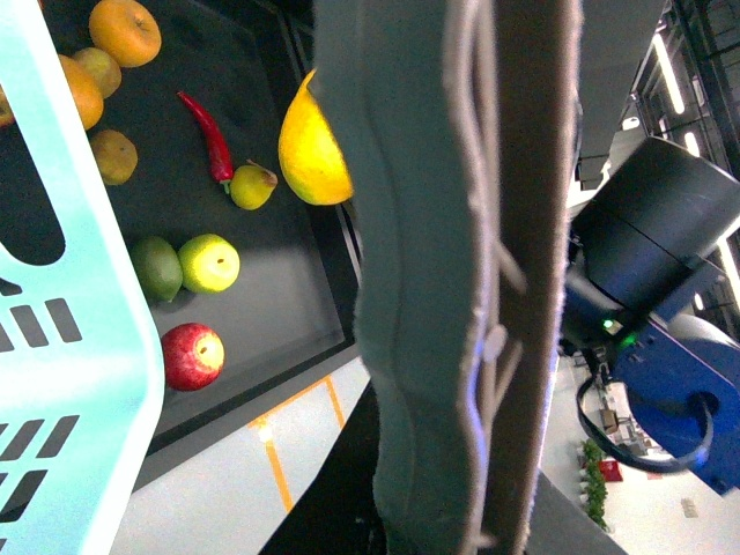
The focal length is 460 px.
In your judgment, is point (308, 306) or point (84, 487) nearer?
point (84, 487)

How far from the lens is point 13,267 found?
215 mm

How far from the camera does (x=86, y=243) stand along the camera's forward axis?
20.8 centimetres

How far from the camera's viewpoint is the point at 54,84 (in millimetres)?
182

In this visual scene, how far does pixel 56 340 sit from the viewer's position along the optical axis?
0.225 metres

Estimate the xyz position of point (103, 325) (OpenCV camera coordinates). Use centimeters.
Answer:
(-12.9, 2.1, 22.3)

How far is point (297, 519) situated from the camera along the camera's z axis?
0.060 m

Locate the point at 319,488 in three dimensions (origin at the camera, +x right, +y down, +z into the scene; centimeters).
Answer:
(-0.7, 2.9, 6.5)

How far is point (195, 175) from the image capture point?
680mm

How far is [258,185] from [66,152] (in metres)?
0.540

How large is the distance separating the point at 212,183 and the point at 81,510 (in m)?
0.597

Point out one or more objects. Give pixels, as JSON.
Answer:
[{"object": "handle", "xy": [451, 279]}]

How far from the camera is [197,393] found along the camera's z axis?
0.589 meters

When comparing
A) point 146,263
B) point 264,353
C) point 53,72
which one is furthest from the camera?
point 264,353

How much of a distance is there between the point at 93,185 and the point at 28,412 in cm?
11.3

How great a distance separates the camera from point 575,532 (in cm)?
6.0

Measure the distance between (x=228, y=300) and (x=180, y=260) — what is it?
11.3cm

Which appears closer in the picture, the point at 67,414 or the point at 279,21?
the point at 67,414
